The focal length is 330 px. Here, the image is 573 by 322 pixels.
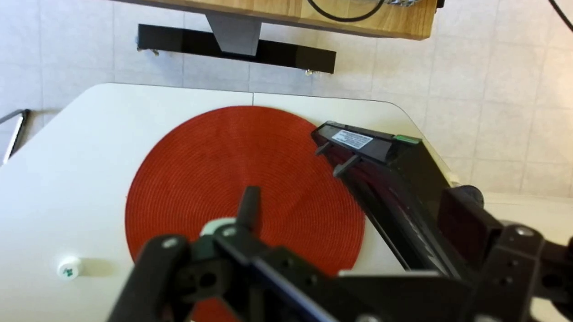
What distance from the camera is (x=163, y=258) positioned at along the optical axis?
100 millimetres

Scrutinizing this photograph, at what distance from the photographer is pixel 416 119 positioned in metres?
1.358

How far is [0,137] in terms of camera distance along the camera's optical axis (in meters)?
1.155

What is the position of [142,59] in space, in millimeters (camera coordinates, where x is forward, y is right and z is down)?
(1165, -501, -354)

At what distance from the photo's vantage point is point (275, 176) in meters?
0.524

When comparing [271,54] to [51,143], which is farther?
[271,54]

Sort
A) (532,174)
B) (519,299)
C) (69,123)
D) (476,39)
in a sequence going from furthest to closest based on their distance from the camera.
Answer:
(532,174)
(476,39)
(69,123)
(519,299)

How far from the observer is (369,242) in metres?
0.557

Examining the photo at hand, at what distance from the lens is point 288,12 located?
481 mm

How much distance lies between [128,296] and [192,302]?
0.105 ft

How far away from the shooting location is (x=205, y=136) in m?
0.504

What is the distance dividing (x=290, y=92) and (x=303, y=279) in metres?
1.210

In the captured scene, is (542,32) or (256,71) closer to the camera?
(256,71)

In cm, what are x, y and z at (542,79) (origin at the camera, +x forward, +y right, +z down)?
(140.8, 108.7, -34.6)

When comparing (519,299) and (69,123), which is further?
(69,123)

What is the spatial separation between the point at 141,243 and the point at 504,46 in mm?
1520

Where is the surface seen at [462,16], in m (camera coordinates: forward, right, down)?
(1.314, 0.696, -0.571)

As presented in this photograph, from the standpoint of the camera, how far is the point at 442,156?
1.405 metres

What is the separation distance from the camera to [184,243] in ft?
0.355

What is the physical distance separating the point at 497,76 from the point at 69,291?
158.6 centimetres

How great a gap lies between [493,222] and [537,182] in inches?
67.45

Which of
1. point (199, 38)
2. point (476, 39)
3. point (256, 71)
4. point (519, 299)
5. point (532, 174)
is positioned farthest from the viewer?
point (532, 174)

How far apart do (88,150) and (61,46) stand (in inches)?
34.23
